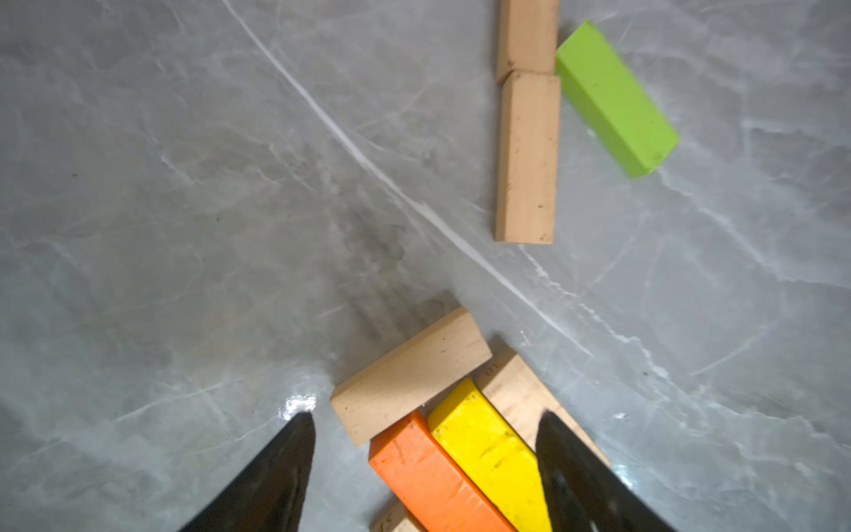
(1) Is the yellow block seen at 484,451 rightward of where the gripper currently is? (Y/N)
Solution: Y
(2) does the orange block seen at 428,479 fall within 1.7 inches of gripper tips
(Y/N)
Solution: N
(3) In image space from the wrist cam, does the gripper go up or down toward the yellow block seen at 484,451?
Solution: Down
(4) Depth reading at the yellow block seen at 484,451? A rough figure will do.
Solution: 6 inches
